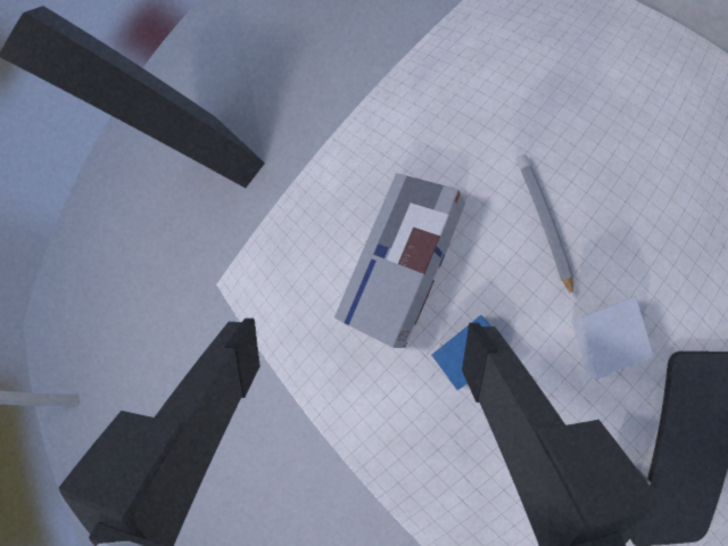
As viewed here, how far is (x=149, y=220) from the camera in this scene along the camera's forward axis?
2157 millimetres

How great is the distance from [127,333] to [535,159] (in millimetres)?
2539

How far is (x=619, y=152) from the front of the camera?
23.7 cm

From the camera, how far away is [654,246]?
214 millimetres

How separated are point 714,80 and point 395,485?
1.633 ft

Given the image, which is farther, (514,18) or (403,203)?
(514,18)

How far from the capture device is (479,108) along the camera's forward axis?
30.0 centimetres

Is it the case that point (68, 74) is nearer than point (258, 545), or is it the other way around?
point (68, 74)

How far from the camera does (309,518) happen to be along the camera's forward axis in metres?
1.245

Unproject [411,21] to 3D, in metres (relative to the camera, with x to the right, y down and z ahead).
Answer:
(0.247, -1.317, 1.537)

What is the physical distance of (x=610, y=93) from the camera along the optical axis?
0.806 ft

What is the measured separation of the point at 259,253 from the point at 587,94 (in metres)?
0.369

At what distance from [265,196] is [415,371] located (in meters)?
1.560

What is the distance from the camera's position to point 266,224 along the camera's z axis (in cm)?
38.1

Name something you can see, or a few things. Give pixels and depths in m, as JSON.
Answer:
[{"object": "phone", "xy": [688, 449], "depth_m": 0.164}, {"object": "pencil", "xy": [547, 223], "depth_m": 0.248}, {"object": "box", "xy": [400, 259], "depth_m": 0.271}, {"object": "block", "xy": [612, 338], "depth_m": 0.186}]

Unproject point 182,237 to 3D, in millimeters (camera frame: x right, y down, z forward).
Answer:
(-1074, -212, 1925)

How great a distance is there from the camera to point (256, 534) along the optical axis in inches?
52.52

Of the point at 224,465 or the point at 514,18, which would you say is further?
the point at 224,465
